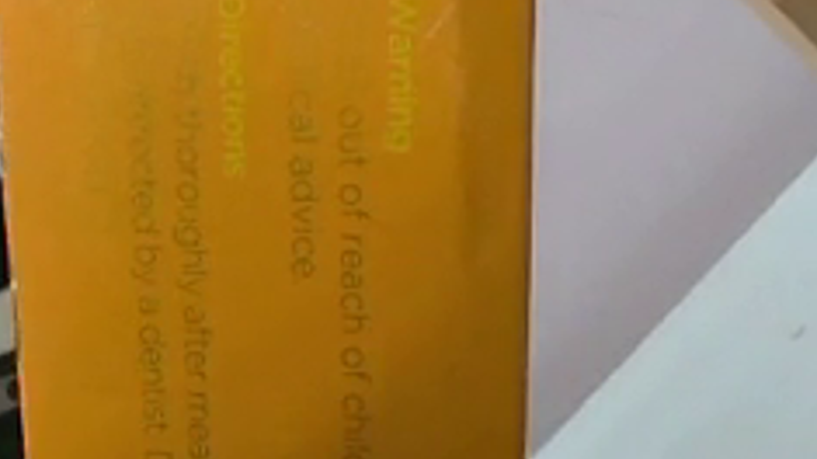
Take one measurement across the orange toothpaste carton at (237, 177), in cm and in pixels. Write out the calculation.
Physical size ~ 3.9 cm
Edge pixels: (5, 177), (530, 177)
Apparent size = 530 - 5 = 525 px
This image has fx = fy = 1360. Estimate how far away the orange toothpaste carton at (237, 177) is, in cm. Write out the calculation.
Depth = focal length * physical size / apparent size = 1360 * 3.9 / 525 = 10.1 cm
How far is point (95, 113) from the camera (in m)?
0.100
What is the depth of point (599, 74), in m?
0.798
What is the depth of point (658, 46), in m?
0.796
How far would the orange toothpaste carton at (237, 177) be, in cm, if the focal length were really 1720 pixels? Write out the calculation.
Depth = focal length * physical size / apparent size = 1720 * 3.9 / 525 = 12.8 cm
